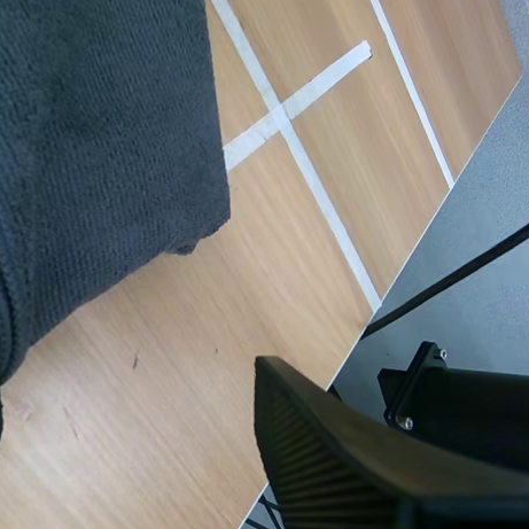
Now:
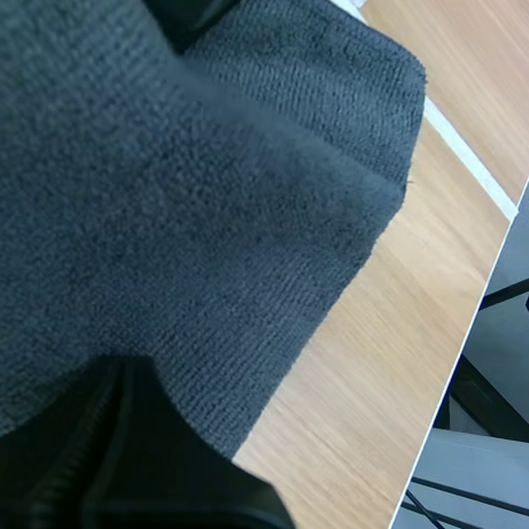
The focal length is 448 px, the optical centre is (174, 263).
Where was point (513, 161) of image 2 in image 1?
[384, 263]
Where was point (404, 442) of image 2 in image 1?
[252, 479]
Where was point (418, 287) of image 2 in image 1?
[289, 356]
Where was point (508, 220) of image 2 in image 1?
[371, 311]
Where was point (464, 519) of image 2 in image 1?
out of view
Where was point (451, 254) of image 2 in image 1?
[321, 332]
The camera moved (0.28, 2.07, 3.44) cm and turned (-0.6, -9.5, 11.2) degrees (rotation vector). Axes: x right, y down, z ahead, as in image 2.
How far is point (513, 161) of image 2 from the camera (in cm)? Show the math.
Match in image 1: (384, 263)
Lens distortion: small
Corrected for the turn = (384, 263) rotated by (0.6, 9.5, -11.2) degrees = (478, 205)
Parallax in y = 205 - 161 = 44 px
Pixels from centre = 205 - 263 = -58 px
Depth = (focal length · move down - pixels from centre · move ahead) / parallax = (448 · 2.07 - (-58) · 3.44) / 44 = (927.36 - (-199.52)) / 44 = 1126.88 / 44 = 25.6 cm
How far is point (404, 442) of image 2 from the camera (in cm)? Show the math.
Match in image 1: (252, 479)
Lens distortion: small
Corrected for the turn = (252, 479) rotated by (0.6, 9.5, -11.2) degrees = (373, 457)
Parallax in x = 373 - 404 = -31 px
Pixels from centre = 373 - 174 = 199 px
Depth = (focal length · move right - pixels from centre · move ahead) / parallax = (448 · 0.28 - 199 · 3.44) / (-31) = (125.44 - 684.56) / (-31) = -559.12 / (-31) = 18.0 cm
